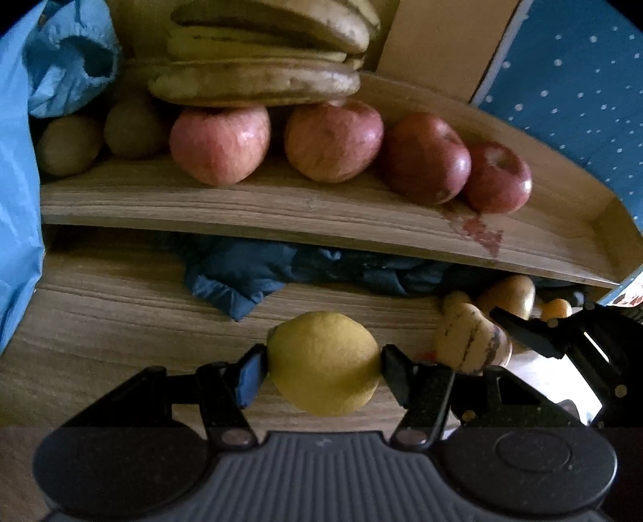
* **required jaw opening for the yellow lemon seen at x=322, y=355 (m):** 0.054
